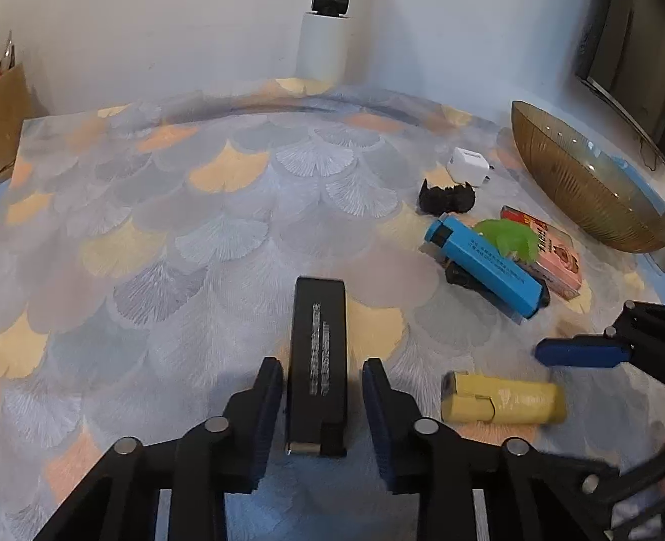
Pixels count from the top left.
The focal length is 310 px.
**how much further back is pixel column 185, row 177 compared to pixel column 508, row 330
Answer in mm.**
About 38 mm.

**If you measured from the camera, would pixel column 119, row 399 or pixel column 551, row 333 be closer?**
Pixel column 119, row 399.

**So how far is pixel column 444, row 309 from pixel column 508, row 330? Answer in mm.**
About 45 mm.

**How far off is pixel column 426, row 172 from whoever took this picture? Answer in mm.**
About 252 mm.

**depth check: pixel column 444, row 309 beyond pixel column 551, row 218? True or false?**
False.

**Kindly provide the distance between pixel column 185, row 177 and pixel column 551, row 333. Answer in mm.**
About 272 mm.

**Estimate the distance that separates pixel column 551, row 218 and pixel column 426, row 172. Answer in mm.**
About 147 mm.

